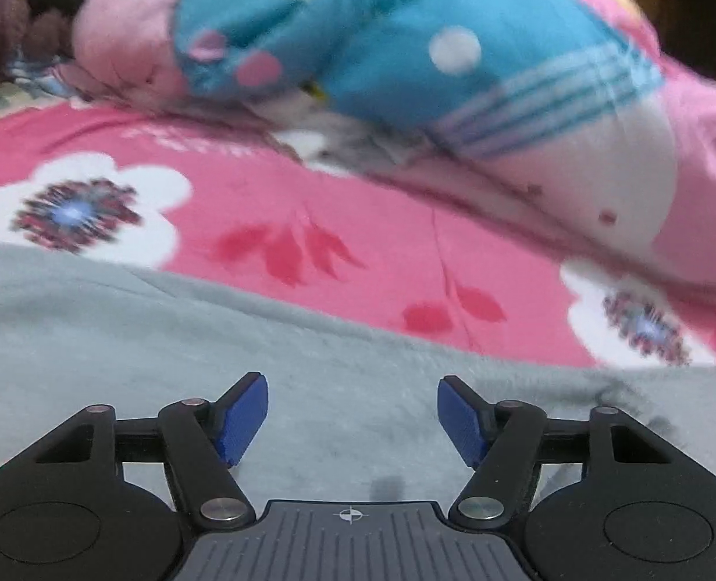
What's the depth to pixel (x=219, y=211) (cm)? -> 40.4 centimeters.
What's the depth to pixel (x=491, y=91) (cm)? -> 43.2 centimeters.
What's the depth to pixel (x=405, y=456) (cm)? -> 22.5 centimeters.
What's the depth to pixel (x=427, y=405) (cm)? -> 25.5 centimeters.
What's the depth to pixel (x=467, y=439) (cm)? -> 11.1 centimeters.
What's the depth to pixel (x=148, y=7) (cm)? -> 52.5 centimeters.
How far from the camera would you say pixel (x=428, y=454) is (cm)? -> 22.9 centimeters.
